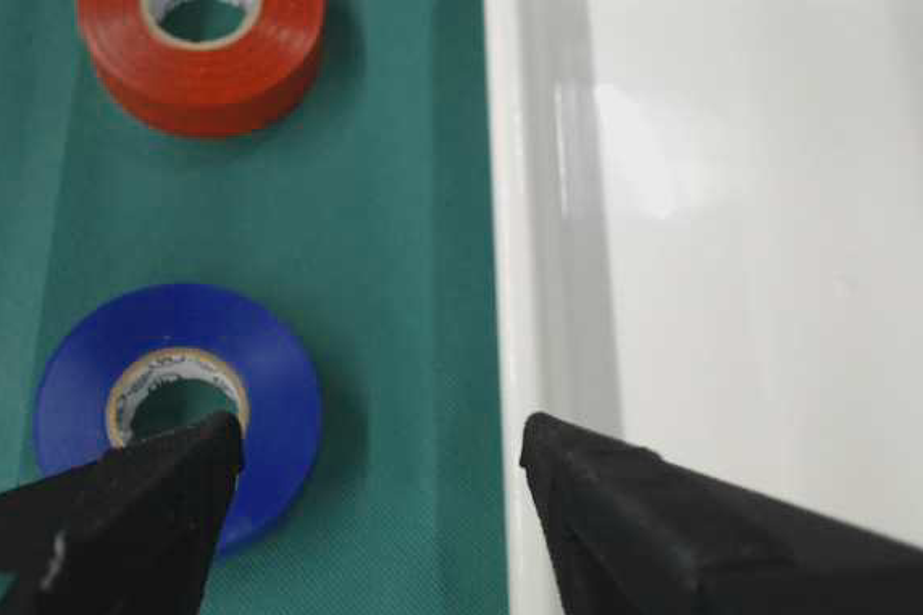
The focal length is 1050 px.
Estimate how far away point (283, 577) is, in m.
0.282
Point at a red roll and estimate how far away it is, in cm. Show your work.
Position in the image: (221, 87)
Endpoints: (96, 68), (317, 68)
Size in the image = 317 − 96 = 221 px
Physical size ≈ 6.6 cm
Distance from the camera = focal length × physical size / size in the image = 1050 × 6.6 / 221 = 31.4 cm
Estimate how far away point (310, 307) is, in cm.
30.8
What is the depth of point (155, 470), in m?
0.120
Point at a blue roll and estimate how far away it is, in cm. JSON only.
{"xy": [160, 334], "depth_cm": 28.3}
